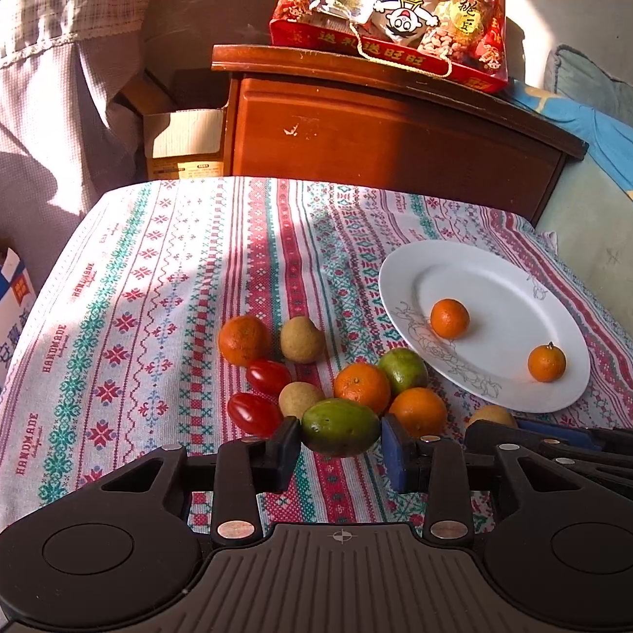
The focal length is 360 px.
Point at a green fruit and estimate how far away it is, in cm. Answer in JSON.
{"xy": [338, 427], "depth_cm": 14.1}
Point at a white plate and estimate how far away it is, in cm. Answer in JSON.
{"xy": [514, 313], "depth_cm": 31.3}
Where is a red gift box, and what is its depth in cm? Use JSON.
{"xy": [287, 31], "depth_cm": 41.9}
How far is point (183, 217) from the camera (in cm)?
31.9
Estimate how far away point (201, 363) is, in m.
0.211
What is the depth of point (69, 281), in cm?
22.8
